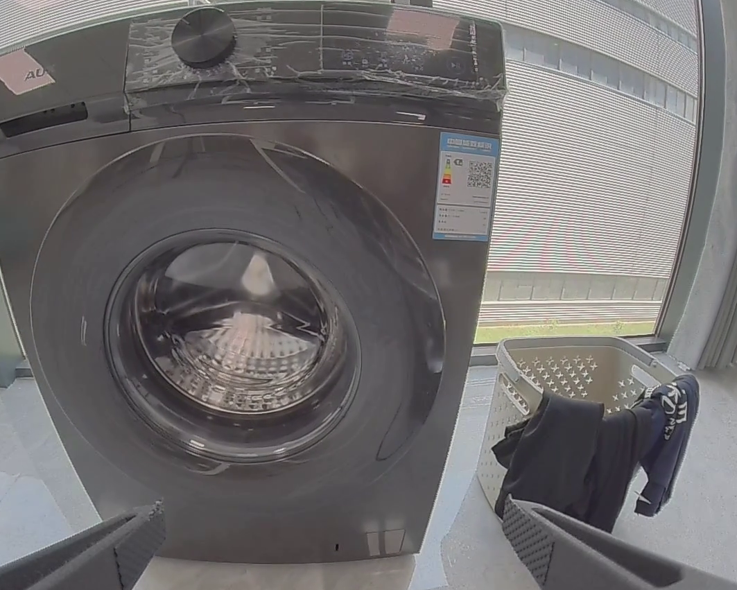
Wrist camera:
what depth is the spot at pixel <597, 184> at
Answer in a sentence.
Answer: The spot at pixel <597, 184> sits about 51.0 in away.
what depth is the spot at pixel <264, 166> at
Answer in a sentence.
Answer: The spot at pixel <264, 166> sits about 13.1 in away.
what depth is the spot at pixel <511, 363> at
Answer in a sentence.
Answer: The spot at pixel <511, 363> sits about 25.7 in away.
